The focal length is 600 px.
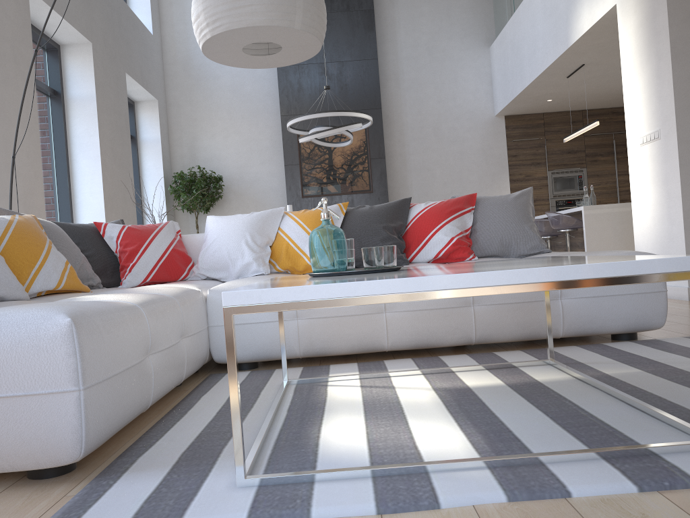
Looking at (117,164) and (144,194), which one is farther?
(144,194)

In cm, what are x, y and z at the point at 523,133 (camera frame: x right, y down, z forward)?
(275, -193, 918)

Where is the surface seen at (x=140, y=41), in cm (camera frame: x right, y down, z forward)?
(-277, -294, 808)

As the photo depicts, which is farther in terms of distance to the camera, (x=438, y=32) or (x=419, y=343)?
(x=438, y=32)

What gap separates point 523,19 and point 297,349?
6.33 m

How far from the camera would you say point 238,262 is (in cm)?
337

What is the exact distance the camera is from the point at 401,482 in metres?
1.27

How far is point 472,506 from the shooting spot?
116 cm

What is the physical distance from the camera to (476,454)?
1.41 metres

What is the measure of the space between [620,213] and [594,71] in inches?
80.7

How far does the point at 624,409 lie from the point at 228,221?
96.2 inches

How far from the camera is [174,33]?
9.14 m

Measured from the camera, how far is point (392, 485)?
1259 mm

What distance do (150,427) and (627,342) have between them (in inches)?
82.8

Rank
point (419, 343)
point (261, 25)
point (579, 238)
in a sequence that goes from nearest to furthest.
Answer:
1. point (261, 25)
2. point (419, 343)
3. point (579, 238)

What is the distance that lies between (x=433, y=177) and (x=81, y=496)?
8256mm

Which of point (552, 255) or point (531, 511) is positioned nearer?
point (531, 511)

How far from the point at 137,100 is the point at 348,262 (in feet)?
24.8

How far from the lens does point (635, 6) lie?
15.8 ft

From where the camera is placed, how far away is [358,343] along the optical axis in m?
2.79

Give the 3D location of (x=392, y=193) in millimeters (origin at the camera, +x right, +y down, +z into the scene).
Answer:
(728, -997, 9159)

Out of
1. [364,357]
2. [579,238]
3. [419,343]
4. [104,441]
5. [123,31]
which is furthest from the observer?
[123,31]

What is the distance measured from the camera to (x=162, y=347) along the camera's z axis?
6.75 feet
